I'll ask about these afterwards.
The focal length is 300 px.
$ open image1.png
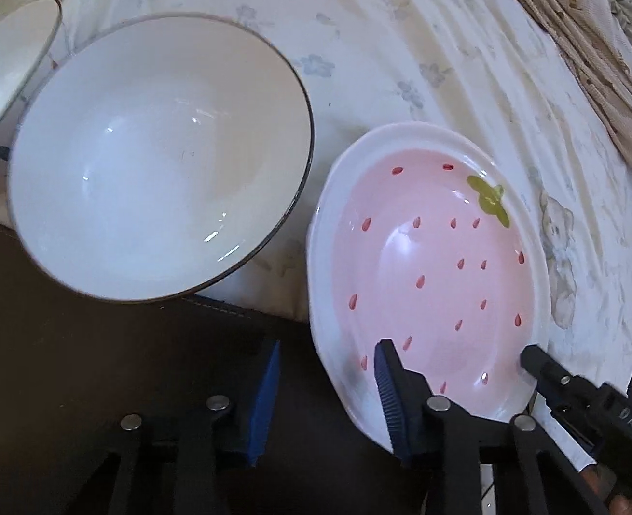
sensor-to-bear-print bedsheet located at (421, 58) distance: 185 mm.
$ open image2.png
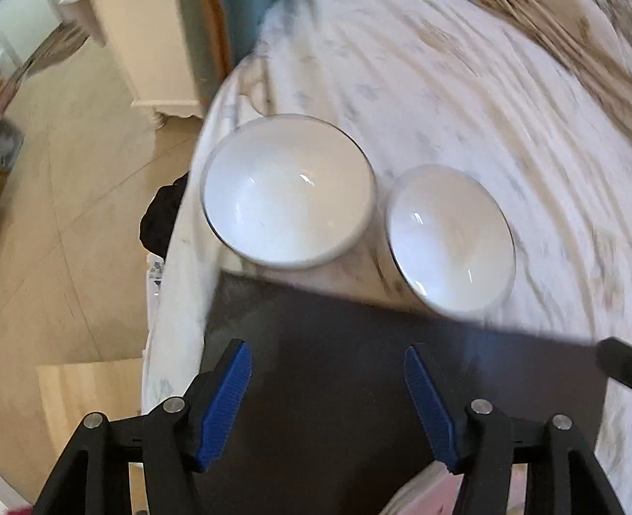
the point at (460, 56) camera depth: 329 mm.
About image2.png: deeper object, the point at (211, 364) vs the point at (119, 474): The point at (211, 364).
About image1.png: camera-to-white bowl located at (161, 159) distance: 122 mm.
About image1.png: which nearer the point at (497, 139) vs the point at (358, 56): The point at (358, 56).
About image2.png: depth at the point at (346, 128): 261 mm.
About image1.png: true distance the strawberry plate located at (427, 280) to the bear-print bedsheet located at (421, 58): 173 mm.
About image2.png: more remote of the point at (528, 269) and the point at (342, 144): The point at (528, 269).
